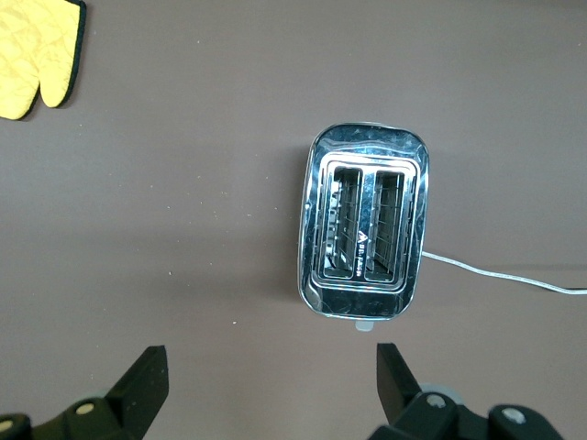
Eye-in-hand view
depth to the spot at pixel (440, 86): 60.0 centimeters
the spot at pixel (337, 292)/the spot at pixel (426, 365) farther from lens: The spot at pixel (426, 365)
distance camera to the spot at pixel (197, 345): 63.5 centimeters
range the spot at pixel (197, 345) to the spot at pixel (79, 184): 35.1 centimeters
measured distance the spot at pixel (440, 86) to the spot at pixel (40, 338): 83.5 centimeters
